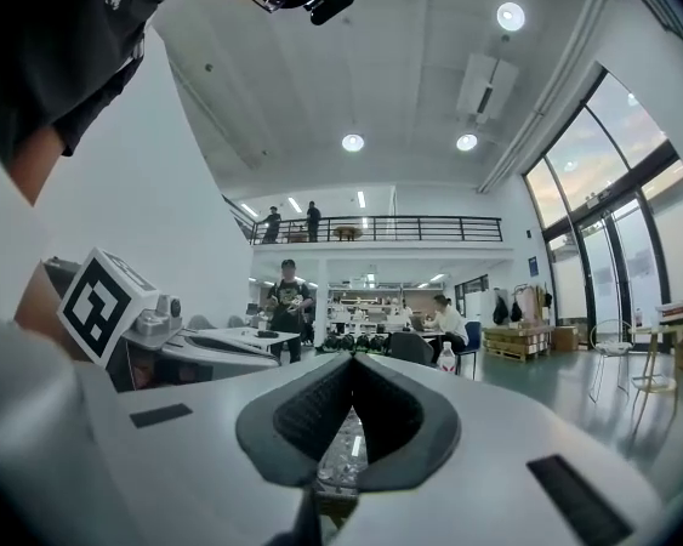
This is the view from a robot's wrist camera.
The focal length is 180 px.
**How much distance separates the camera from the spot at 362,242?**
Approx. 4.54 m.

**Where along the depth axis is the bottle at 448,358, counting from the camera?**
Approx. 0.67 m.

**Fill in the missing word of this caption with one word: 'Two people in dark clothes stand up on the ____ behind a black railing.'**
Balcony

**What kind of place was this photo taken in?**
A high-ceilinged indoor workspace

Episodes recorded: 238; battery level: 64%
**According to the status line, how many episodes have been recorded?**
238 episodes

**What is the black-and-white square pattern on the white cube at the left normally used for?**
It is a marker that lets a camera track position and orientation.

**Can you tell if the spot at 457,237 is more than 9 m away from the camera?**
No.

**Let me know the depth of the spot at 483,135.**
Approx. 3.09 m.

